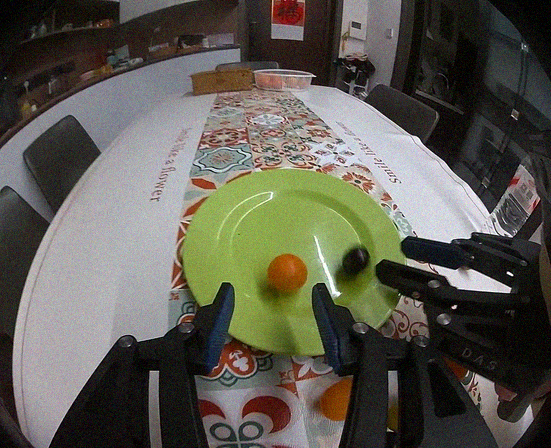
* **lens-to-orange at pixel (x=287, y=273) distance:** 156 mm
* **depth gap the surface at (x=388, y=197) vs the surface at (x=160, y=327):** 122 mm
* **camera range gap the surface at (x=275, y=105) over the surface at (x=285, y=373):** 412 mm
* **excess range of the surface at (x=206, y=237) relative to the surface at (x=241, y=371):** 61 mm
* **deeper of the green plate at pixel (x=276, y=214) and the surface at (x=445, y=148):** The surface at (x=445, y=148)
